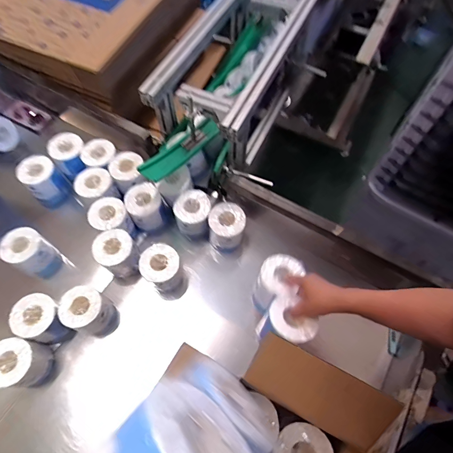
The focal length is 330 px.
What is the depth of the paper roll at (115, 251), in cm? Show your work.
Edges: (115, 228), (116, 277)
True size ≈ 12.8 cm
Apparent size = √((116 − 115)² + (277 − 228)²) = 49 px
Depth = focal length × true size / apparent size = 330 × 12.8 / 49 = 86.2 cm
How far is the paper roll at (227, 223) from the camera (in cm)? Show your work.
Edges: (226, 201), (226, 251)
True size ≈ 13.7 cm
Apparent size = 251 − 201 = 50 px
Depth = focal length × true size / apparent size = 330 × 13.7 / 50 = 90.4 cm
